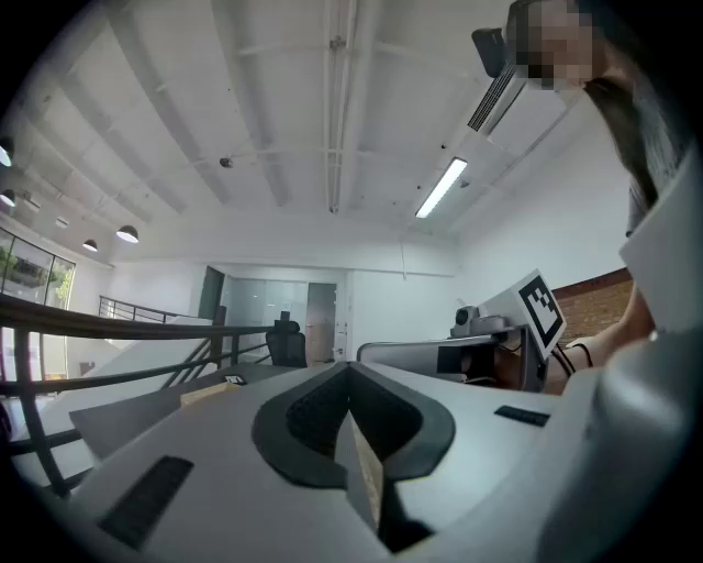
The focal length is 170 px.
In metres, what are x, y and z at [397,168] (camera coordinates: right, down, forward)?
(0.765, -1.823, 2.320)

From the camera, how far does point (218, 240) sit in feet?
9.91

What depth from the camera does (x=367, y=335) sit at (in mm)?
2837

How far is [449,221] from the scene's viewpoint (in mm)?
3186

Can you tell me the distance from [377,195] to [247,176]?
8.329 feet

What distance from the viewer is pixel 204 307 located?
3399mm

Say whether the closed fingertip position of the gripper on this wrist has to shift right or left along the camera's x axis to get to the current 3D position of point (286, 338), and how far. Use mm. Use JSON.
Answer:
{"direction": "left", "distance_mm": 737}

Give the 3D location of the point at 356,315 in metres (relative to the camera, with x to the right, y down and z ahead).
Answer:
(0.122, 0.592, 2.914)

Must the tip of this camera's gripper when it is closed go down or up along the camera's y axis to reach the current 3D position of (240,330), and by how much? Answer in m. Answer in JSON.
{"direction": "down", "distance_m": 0.371}

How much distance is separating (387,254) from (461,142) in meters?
2.23

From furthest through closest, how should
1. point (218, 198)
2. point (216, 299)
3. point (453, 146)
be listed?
point (216, 299) → point (218, 198) → point (453, 146)

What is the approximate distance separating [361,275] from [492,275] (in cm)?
242.0

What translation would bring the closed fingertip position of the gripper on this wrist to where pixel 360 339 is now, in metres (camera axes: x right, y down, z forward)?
(0.189, 0.952, 2.702)

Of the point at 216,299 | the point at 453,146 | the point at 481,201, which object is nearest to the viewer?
the point at 453,146

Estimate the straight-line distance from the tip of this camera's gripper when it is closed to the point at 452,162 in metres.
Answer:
2.36

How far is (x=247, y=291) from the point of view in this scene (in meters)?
4.55

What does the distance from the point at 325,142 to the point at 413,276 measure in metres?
2.75

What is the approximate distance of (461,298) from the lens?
10.353ft

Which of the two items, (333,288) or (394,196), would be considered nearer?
(394,196)

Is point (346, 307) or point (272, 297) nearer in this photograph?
point (346, 307)

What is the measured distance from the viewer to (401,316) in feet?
9.78

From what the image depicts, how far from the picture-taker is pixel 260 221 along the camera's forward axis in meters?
3.20

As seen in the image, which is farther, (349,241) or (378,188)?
(349,241)

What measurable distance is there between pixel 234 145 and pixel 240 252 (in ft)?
6.50

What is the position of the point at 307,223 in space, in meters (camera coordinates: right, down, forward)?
(-0.875, -1.197, 3.255)

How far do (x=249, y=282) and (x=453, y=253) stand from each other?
18.284 ft

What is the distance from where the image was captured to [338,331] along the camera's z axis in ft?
14.17
